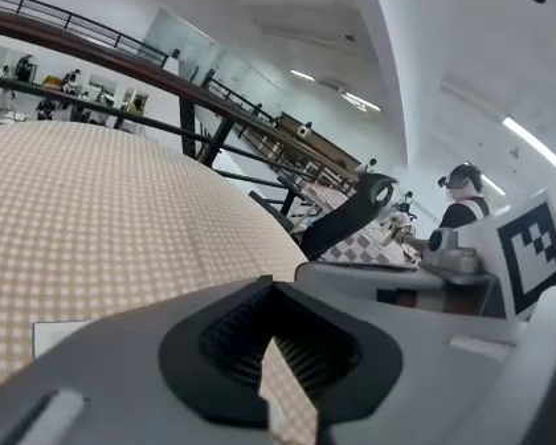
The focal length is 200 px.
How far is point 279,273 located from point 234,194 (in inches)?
13.45

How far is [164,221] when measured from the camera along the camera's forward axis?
418 millimetres

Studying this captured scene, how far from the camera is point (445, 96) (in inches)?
121.15

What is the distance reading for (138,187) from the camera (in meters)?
0.43

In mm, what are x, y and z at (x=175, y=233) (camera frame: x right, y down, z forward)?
(-225, 30, 415)

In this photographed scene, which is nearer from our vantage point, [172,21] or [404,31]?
[404,31]

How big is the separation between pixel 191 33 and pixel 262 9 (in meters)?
2.73

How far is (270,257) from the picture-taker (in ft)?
1.85

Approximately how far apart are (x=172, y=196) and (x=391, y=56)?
2.22m

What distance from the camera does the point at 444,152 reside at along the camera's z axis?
15.944ft

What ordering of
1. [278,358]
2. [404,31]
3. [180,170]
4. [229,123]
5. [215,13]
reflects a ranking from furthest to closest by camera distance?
[215,13] > [404,31] > [229,123] > [180,170] > [278,358]

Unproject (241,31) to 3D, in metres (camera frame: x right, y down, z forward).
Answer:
(-1.289, -6.702, 5.005)

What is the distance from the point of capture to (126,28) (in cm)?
317.6

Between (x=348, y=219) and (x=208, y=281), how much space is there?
0.83 metres

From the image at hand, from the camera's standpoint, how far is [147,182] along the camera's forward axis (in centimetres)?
46.6

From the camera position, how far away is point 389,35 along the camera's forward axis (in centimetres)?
110.5

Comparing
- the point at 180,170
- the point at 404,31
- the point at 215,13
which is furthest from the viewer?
the point at 215,13

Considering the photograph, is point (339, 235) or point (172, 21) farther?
point (172, 21)

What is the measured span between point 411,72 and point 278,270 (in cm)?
285.3

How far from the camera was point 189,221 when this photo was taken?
47.0cm

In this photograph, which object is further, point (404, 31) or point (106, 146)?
point (404, 31)

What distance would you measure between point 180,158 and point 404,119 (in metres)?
3.39

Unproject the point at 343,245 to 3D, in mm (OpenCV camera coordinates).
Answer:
(509, 189, 1545)
